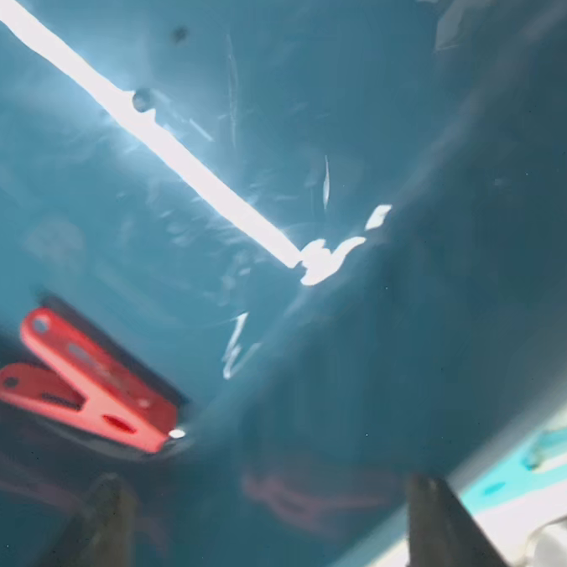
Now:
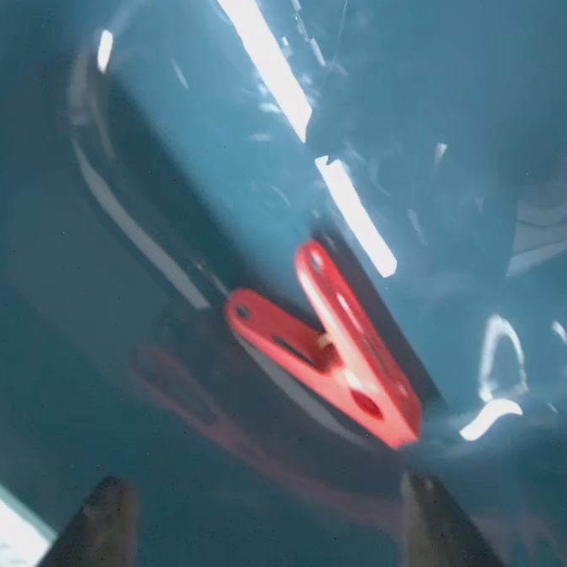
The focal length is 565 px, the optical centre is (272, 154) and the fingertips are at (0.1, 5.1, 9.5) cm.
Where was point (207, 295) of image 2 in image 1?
out of view
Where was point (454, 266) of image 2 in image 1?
[173, 294]
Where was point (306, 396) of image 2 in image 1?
[81, 435]
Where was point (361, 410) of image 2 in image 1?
[117, 430]
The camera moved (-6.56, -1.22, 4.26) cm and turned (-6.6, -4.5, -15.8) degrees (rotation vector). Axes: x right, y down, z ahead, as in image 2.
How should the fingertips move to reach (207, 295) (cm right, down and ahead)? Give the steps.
In image 1: out of view, so can't triangulate
Depth by eye ≈ 14.5 cm
Right of the camera ≈ -1.7 cm
Down from the camera ≈ 3.4 cm
Offset = (right, down, depth) - fingertips = (-1.7, 3.4, 14.5) - (0.1, 5.1, 9.5) = (-1.8, -1.7, 5.0) cm
Is that point where the fingertips would close? no
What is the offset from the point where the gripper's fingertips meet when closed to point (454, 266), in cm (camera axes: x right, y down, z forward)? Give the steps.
In image 1: (173, 294)
Lens distortion: small
With the camera's turn undone = (173, 294) rotated by (6.6, 4.5, 15.8) degrees = (195, 201)
Parallax in x = 195 - 454 = -259 px
Pixels from centre = 195 - 272 = -77 px
Depth = (focal length × move right - pixels from centre × move ahead) / parallax = (565 × (-6.56) - (-77) × 4.26) / (-259) = (-3706.4 - (-328.02)) / (-259) = -3378.38 / (-259) = 13.0 cm
Right of the camera ≈ 4.2 cm
Down from the camera ≈ 2.4 cm
Offset = (right, down, depth) - fingertips = (4.2, 2.4, 13.0) - (0.1, 5.1, 9.5) = (4.1, -2.7, 3.5) cm
Is that point where the fingertips would close? no
